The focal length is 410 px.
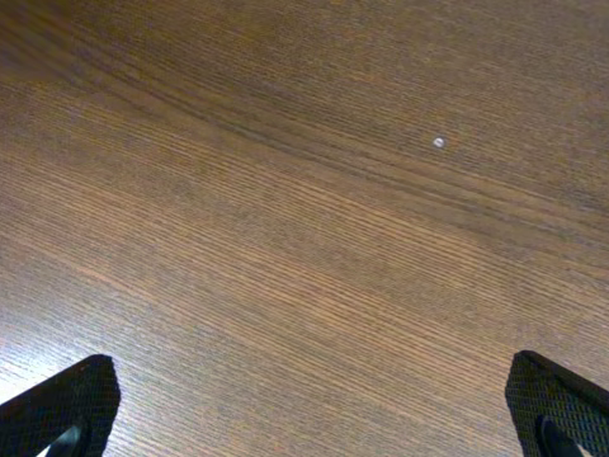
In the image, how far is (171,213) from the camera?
0.800 feet

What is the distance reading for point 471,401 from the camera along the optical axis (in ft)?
0.68

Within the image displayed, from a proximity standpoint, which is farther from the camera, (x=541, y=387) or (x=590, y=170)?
(x=590, y=170)

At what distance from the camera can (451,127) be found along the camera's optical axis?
0.760ft

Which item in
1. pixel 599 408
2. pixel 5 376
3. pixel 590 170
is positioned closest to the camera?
pixel 599 408

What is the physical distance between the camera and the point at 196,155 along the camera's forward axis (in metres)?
0.25

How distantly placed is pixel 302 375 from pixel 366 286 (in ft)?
0.19

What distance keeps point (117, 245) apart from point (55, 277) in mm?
42

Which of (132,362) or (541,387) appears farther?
(132,362)

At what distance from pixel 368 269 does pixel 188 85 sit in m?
0.16

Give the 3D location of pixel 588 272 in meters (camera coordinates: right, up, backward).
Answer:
(0.148, -0.023, -0.210)

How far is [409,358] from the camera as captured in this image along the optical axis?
8.43 inches

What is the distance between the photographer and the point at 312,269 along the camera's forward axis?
0.23 m

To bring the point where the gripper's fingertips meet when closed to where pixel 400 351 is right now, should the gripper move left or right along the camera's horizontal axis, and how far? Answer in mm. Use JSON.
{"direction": "right", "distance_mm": 49}

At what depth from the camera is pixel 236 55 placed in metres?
0.26

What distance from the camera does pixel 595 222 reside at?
0.700 feet

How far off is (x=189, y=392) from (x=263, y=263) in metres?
0.08

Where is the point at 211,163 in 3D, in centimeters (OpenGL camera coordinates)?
(-5.5, 3.9, -24.6)

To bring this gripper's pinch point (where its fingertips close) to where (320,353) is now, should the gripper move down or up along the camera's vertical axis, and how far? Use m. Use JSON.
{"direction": "down", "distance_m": 0.033}

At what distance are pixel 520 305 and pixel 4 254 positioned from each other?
300 millimetres

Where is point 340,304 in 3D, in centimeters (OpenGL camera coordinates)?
(2.0, -4.1, -22.3)

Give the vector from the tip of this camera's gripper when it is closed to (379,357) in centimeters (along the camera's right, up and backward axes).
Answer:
(3.8, -3.4, -12.1)

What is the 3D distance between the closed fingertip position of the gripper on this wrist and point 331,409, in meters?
0.14

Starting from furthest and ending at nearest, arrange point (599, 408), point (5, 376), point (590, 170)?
point (5, 376) → point (590, 170) → point (599, 408)

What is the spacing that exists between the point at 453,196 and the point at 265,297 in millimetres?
118

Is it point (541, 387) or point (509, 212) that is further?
point (509, 212)

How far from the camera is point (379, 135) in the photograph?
236mm
